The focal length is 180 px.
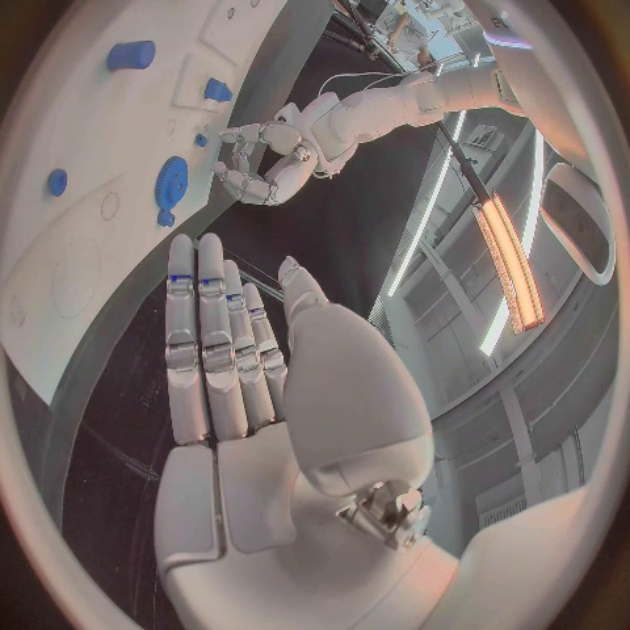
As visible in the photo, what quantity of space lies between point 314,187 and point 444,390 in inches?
98.77

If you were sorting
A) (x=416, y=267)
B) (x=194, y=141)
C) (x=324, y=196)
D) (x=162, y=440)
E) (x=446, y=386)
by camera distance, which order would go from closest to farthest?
1. (x=194, y=141)
2. (x=162, y=440)
3. (x=324, y=196)
4. (x=446, y=386)
5. (x=416, y=267)

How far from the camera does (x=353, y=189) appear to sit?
0.819 m

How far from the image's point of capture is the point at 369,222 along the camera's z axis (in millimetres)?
908

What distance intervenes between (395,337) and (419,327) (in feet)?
3.331

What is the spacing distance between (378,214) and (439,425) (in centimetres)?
186.4

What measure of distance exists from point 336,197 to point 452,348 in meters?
2.362

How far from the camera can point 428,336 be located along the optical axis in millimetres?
2369

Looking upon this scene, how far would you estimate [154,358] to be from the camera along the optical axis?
54.7 centimetres

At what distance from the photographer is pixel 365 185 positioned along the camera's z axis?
0.813 metres

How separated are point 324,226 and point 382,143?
491 millimetres

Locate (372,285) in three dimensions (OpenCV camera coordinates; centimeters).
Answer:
(41.9, -14.8, 110.5)

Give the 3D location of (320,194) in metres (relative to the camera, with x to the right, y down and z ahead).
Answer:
(0.066, -0.486, 0.824)

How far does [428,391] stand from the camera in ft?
5.697

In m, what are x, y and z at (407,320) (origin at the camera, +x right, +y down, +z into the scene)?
(1.475, 0.085, 2.378)

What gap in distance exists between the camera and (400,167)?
77.7 centimetres

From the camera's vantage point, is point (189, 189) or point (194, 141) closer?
point (194, 141)

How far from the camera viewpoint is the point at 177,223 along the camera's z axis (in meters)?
0.244

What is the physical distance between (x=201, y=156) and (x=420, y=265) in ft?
10.388

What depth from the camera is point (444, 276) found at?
6.184ft

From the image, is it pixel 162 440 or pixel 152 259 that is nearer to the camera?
pixel 152 259

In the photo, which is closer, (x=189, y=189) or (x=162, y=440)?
(x=189, y=189)

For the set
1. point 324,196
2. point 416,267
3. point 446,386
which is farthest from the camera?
point 416,267
